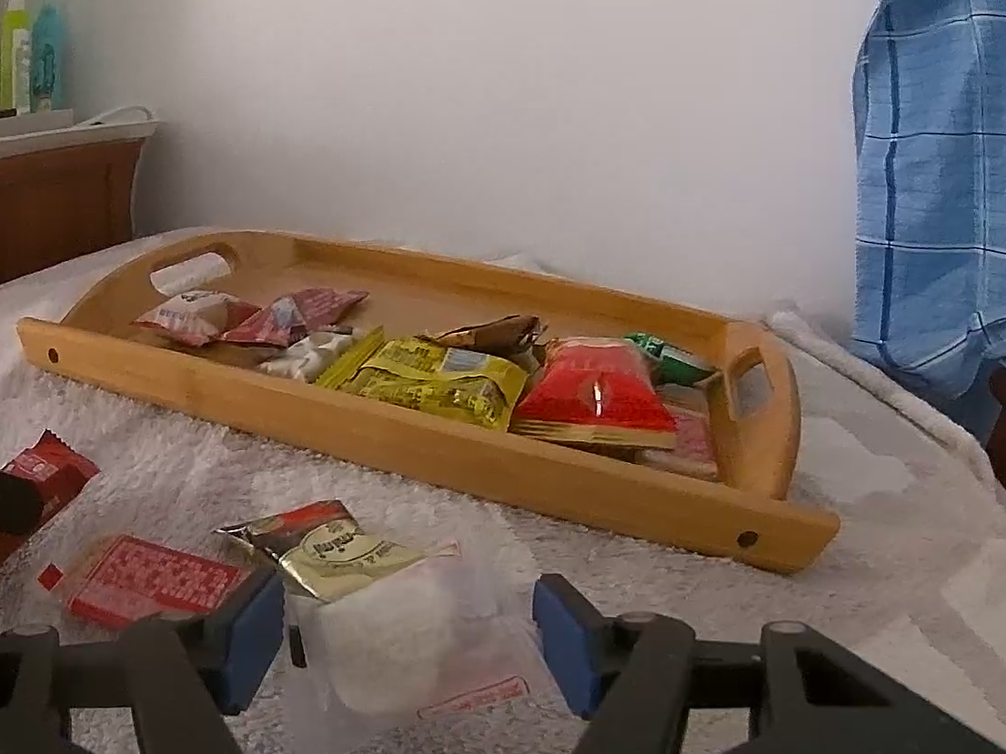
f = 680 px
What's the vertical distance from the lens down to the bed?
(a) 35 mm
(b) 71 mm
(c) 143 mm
c
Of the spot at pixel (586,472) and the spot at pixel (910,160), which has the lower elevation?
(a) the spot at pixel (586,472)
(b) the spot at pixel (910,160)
a
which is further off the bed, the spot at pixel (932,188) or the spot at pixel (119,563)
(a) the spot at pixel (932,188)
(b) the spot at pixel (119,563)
a
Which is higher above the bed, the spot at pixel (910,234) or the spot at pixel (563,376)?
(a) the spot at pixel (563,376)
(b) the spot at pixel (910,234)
b
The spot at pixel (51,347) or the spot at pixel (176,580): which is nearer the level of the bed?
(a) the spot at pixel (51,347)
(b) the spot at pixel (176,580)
b
